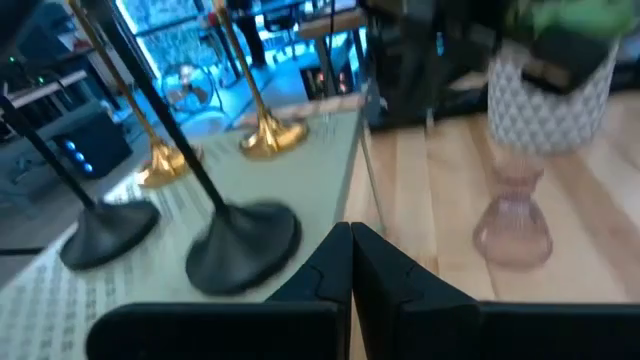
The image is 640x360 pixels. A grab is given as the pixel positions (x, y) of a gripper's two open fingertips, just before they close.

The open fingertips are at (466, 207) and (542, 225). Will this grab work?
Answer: No

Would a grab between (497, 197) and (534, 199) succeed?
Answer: No

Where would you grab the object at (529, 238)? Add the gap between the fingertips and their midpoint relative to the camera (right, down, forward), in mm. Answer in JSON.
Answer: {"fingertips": [[480, 193], [553, 193]], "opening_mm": 58, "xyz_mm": [176, 9, 293]}

